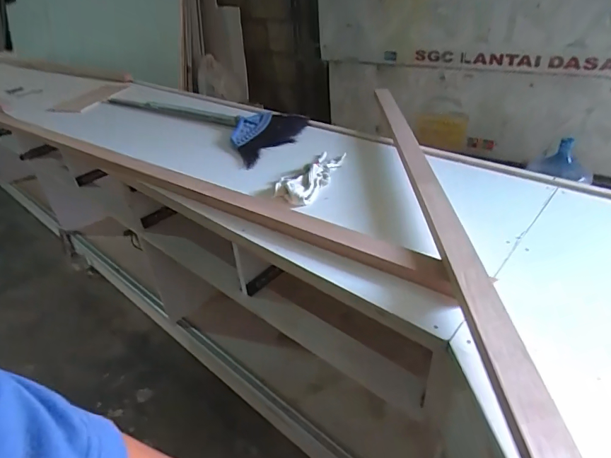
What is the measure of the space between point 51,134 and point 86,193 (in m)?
0.282

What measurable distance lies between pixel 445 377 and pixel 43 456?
601 millimetres

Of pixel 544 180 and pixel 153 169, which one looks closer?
pixel 544 180

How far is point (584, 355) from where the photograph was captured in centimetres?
52.9

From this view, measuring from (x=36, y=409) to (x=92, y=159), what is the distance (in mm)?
1194

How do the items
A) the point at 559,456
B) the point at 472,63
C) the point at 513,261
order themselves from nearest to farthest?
the point at 559,456 → the point at 513,261 → the point at 472,63

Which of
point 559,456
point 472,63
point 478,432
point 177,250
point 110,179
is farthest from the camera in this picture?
point 472,63

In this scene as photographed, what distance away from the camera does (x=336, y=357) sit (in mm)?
827

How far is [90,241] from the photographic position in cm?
202.3

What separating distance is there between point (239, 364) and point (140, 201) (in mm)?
650

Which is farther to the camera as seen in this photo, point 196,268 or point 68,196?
point 68,196

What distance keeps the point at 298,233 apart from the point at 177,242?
0.550m

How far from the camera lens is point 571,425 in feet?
1.474

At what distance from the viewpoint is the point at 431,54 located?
2.425 meters

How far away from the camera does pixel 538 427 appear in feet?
1.304

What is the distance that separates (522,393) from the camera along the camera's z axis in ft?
1.404

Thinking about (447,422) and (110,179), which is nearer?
(447,422)

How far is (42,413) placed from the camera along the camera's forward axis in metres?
0.171

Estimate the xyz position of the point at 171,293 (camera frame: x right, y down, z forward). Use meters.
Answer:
(-0.533, 0.257, 1.569)

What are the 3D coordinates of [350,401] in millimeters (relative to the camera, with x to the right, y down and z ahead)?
(138, 530, 1214)

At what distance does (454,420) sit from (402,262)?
263 mm

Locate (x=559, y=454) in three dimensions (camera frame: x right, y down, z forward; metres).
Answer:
(0.240, 0.214, 0.374)

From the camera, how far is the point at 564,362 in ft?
1.694
